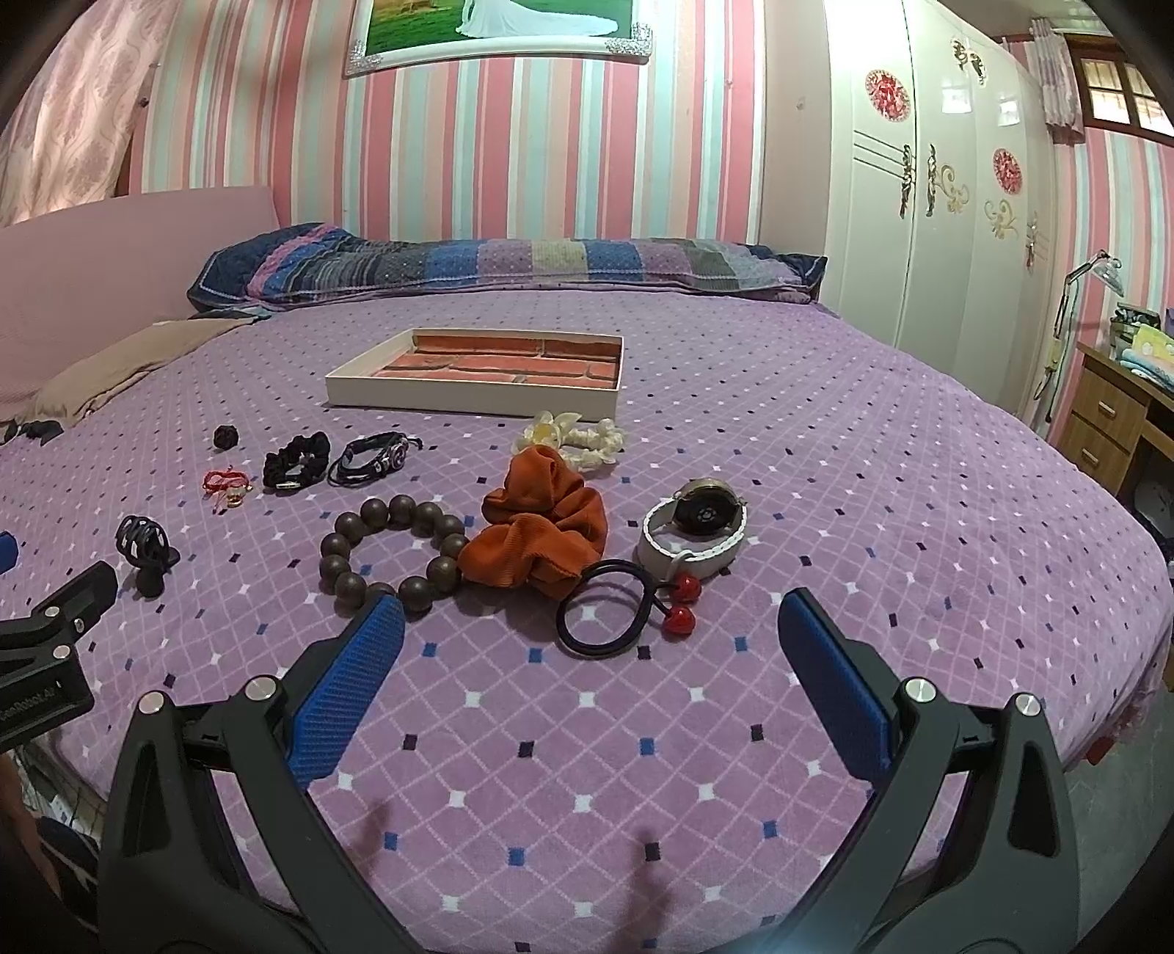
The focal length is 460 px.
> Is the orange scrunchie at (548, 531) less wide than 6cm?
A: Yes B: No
B
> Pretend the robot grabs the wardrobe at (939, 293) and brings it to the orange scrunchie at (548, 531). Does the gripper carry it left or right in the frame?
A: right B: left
B
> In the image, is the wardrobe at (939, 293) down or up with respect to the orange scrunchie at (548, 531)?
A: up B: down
A
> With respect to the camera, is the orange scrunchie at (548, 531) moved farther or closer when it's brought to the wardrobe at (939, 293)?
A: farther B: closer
A
